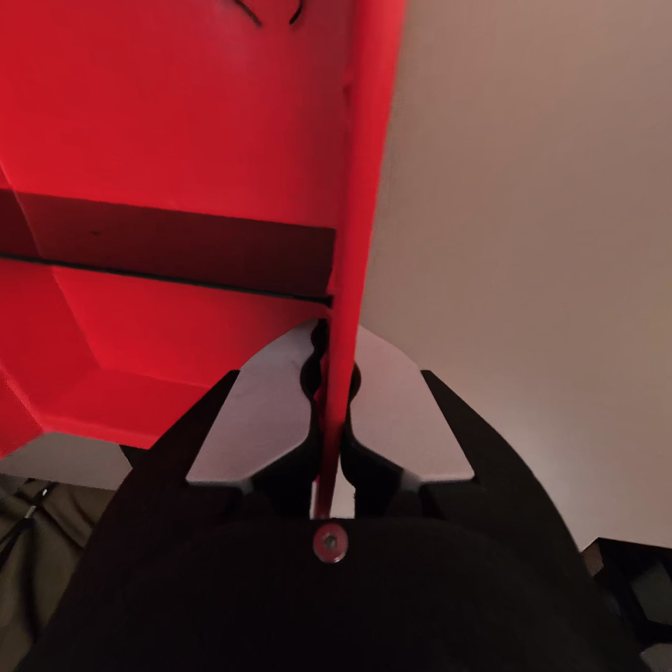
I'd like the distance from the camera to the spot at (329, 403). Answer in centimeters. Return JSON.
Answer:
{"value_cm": 8.5}
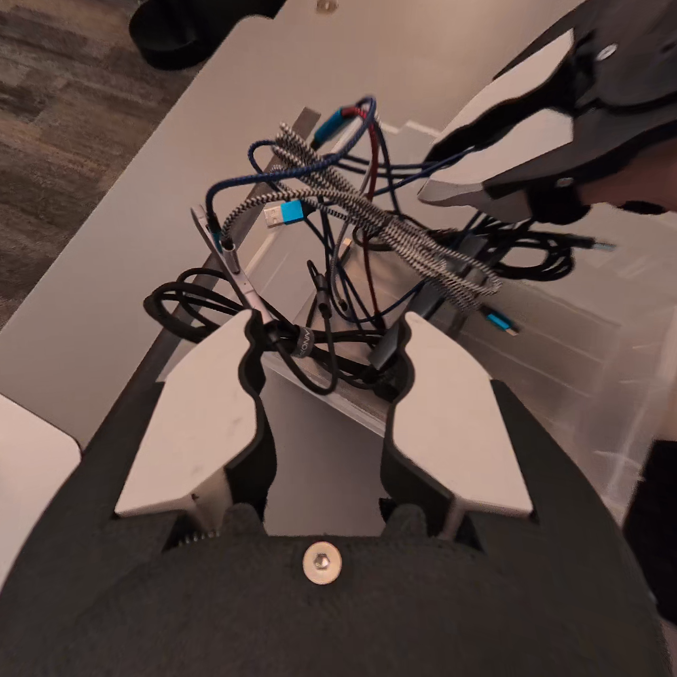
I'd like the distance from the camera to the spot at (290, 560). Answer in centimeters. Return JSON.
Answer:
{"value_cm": 5.0}
